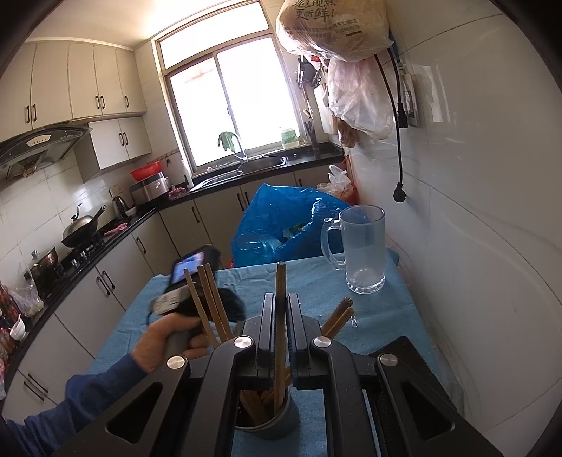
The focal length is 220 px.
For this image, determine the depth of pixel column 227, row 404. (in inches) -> Its depth is about 1.8in.
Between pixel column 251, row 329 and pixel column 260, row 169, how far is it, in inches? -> roughly 56.2in
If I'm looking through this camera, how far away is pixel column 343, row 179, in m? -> Its depth is about 1.064m.
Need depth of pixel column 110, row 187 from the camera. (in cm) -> It's 152.5cm away.
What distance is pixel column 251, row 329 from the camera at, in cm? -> Approximately 9.1cm.
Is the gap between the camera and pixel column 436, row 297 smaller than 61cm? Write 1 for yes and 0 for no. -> 1
